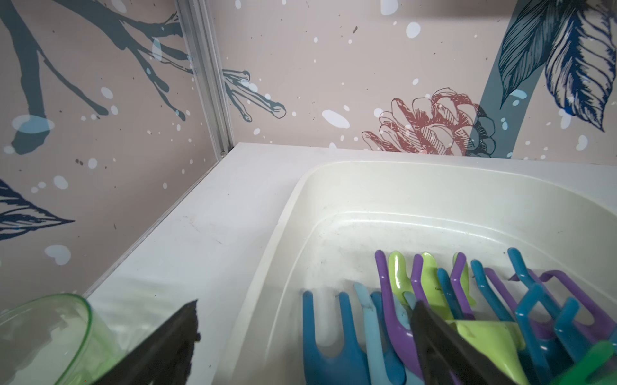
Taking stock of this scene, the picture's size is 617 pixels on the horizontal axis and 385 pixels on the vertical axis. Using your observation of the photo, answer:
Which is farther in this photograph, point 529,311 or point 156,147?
point 156,147

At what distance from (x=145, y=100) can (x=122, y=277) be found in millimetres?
246

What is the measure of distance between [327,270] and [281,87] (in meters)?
0.374

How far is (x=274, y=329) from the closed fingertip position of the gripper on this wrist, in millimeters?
81

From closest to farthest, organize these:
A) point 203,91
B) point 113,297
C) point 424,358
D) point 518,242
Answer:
point 424,358
point 113,297
point 518,242
point 203,91

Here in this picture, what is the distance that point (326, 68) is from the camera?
0.434 metres

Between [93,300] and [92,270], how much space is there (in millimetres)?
90

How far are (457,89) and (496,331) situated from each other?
0.419 meters

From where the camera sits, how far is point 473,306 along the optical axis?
0.620 feet

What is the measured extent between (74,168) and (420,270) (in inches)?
15.40

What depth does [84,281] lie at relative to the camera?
26.7 centimetres

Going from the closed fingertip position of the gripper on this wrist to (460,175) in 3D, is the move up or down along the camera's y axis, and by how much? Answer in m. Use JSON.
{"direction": "up", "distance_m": 0.064}

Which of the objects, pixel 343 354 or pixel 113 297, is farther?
pixel 113 297

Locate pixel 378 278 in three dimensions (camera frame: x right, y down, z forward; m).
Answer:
(0.075, 0.087, 0.220)

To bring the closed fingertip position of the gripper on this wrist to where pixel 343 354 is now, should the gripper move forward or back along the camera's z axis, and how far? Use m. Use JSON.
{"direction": "forward", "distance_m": 0.060}

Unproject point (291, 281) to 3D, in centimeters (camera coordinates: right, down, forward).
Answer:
(-1.2, 8.1, 20.0)

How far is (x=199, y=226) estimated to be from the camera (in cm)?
29.0

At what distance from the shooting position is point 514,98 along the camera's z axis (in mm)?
409

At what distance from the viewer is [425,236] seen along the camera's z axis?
10.28 inches

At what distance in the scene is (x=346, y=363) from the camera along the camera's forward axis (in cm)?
14.9

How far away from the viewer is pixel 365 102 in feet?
1.482

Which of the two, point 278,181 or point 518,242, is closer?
point 518,242

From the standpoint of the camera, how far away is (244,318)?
0.403ft

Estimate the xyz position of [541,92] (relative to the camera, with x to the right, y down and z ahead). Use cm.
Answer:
(43.8, -16.6, 39.9)

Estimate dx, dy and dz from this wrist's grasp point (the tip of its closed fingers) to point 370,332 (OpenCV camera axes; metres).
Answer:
(0.048, 0.048, 0.062)

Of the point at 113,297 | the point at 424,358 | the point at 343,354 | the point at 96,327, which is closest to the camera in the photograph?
the point at 424,358

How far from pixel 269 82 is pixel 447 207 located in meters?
0.396
